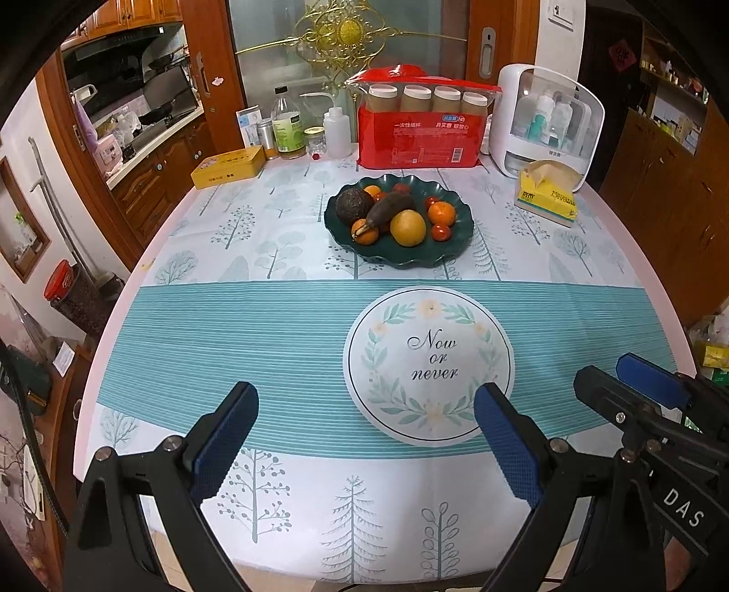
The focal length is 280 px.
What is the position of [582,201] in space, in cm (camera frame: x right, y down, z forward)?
(56.4, -27.5, 51.4)

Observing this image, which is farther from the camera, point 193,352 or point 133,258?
point 133,258

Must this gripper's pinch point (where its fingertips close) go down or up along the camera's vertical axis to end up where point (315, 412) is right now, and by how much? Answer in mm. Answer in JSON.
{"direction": "down", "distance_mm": 75}

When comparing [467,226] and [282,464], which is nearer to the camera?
[282,464]

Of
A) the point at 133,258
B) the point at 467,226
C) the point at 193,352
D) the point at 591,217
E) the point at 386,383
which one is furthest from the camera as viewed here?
the point at 133,258

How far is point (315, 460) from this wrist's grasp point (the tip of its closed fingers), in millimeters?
172

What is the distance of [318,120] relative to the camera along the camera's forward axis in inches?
23.05

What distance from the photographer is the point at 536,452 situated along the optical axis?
0.065m

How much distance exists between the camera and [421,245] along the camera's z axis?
40.9 centimetres

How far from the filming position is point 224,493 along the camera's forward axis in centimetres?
22.1

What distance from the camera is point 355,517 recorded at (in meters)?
0.213

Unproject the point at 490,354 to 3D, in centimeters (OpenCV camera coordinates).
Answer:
(15.2, 5.5, 30.7)

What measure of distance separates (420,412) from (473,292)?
0.181 meters

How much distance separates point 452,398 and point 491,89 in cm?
60.2

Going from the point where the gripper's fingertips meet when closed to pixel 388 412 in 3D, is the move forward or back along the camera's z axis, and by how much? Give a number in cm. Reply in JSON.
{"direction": "forward", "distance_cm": 14.5}

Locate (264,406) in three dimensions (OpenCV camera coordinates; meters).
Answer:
(-0.108, 0.108, 0.282)

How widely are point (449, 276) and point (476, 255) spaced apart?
0.224ft

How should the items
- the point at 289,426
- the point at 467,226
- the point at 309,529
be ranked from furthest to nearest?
the point at 467,226 > the point at 289,426 > the point at 309,529

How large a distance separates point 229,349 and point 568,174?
66.6 centimetres

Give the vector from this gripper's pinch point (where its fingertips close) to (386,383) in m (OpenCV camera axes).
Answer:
(0.026, 0.046, 0.164)

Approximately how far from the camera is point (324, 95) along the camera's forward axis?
1.642 ft

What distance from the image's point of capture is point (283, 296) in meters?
0.368

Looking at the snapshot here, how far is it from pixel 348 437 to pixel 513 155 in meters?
0.640

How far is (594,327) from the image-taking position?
0.317 metres

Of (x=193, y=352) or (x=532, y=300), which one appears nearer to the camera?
(x=193, y=352)

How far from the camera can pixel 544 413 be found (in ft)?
0.846

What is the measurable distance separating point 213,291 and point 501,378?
1.342 ft
